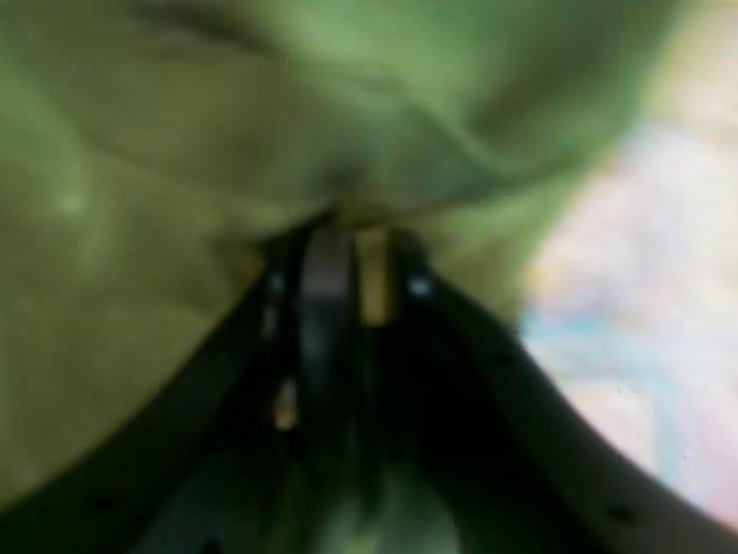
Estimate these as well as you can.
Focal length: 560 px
[request] Tell me the distance from the viewpoint to point (x=360, y=181). Use metres.
[reply] ~0.119 m
[request] Say the depth of point (x=138, y=210). Use metres.
[reply] ~0.122 m
[request] At what distance from the camera does point (x=587, y=127) appear (metres)?
[reply] ~0.137 m
[request] Quick one: depth of point (x=598, y=235) (metres)?
[reply] ~0.136 m
[request] From the camera, how far is point (x=584, y=170) (metres)?
[reply] ~0.136 m
[request] Between point (x=71, y=112) and point (x=587, y=127), how far is it (metres)?
[reply] ~0.119 m
[request] If I'm looking through this camera, how far away is point (x=71, y=112) (metres)?
[reply] ~0.125 m
[request] So how far away from us is point (x=546, y=153) in this picture (metres)?
[reply] ~0.133 m
